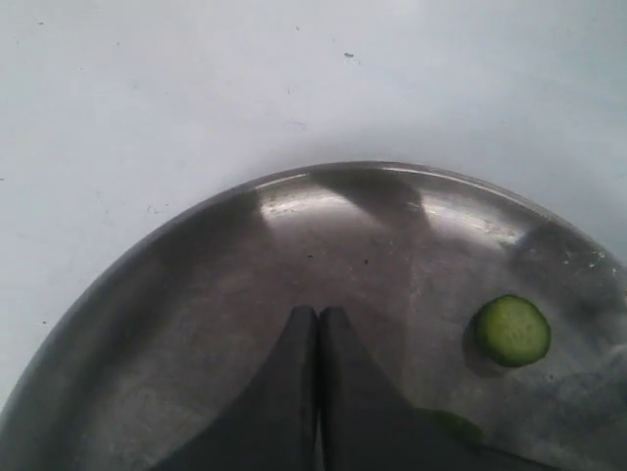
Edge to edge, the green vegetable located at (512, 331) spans 27 millimeters.
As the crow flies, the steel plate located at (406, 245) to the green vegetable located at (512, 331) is 51 millimeters.
